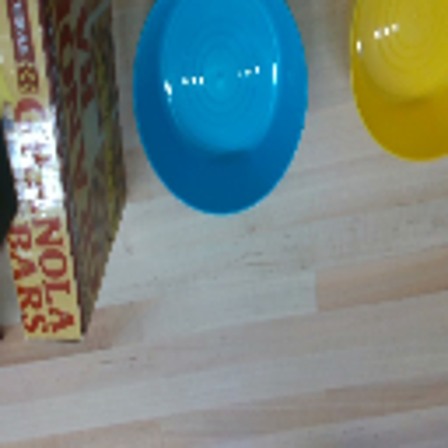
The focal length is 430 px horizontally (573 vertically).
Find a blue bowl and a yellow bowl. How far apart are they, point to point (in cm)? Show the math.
Blue bowl: at (218, 96), depth ≈ 33.5 cm
Yellow bowl: at (407, 71), depth ≈ 32.9 cm
Offset across the image ≈ 14.3 cm
Depth offset = 33.5 − 32.9 = 0.6 cm
Distance = √(offset across the image² + depth offset²) = √(14.3² + 0.6²) = 14.3 cm
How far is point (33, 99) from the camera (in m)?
0.212
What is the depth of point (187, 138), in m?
0.345
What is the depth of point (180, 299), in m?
0.404
